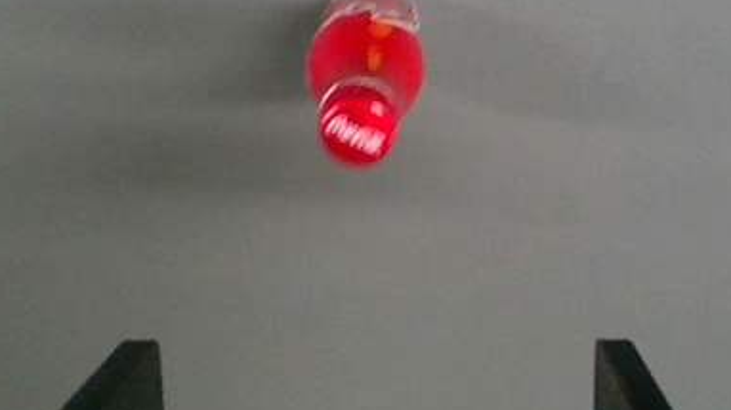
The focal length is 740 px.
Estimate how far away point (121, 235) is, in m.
0.460
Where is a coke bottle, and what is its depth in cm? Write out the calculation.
Position in the image: (365, 52)
Edges: (308, 71), (422, 71)
Size in the image = 422 - 308 = 114 px
Physical size ≈ 4.9 cm
Distance = focal length × physical size / size in the image = 740 × 4.9 / 114 = 31.8 cm
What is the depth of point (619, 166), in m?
0.461
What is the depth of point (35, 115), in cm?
43.3
